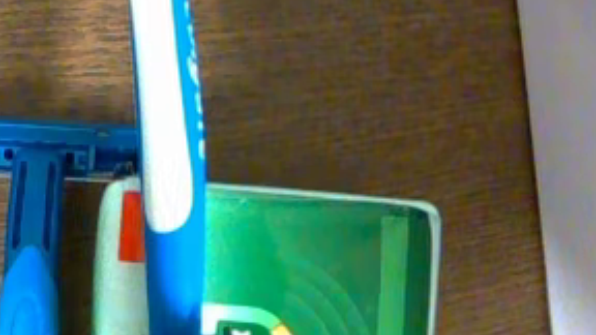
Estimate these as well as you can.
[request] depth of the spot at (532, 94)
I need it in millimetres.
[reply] about 154 mm
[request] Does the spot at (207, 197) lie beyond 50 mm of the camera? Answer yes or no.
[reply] yes
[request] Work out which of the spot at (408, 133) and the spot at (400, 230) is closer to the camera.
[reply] the spot at (400, 230)
